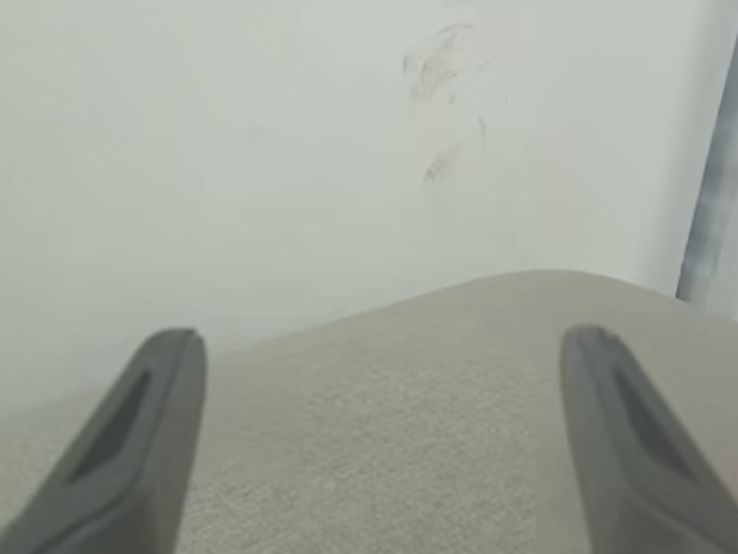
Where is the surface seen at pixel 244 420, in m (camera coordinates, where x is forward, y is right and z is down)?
(0.411, -0.055, 0.064)

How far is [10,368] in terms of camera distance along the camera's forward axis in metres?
0.597

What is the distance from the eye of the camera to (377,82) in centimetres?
73.4

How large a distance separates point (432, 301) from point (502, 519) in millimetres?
240

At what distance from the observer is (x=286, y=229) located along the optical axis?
2.354ft

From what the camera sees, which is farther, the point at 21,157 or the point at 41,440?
the point at 21,157

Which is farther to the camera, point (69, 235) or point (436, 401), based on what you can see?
point (69, 235)

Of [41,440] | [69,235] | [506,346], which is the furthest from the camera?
[69,235]

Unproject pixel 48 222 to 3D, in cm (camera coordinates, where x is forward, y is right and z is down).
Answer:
(58.7, -20.1, -3.5)

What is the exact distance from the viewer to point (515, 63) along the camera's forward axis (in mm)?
834

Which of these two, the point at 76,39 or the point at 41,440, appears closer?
the point at 41,440

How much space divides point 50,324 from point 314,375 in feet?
0.771

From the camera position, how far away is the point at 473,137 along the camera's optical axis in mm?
827

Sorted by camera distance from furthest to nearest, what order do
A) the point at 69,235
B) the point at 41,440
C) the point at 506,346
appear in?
the point at 69,235 → the point at 506,346 → the point at 41,440

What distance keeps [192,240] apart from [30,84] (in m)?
0.160

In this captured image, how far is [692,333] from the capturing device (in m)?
0.552

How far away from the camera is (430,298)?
58.1cm

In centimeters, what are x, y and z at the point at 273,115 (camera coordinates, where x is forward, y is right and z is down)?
(67.6, -6.8, -11.9)

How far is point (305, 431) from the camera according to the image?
403 mm

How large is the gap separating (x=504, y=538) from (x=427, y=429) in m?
0.086

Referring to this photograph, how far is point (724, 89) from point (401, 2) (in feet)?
1.812

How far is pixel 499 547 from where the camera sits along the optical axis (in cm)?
32.9

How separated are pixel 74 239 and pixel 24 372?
0.307ft
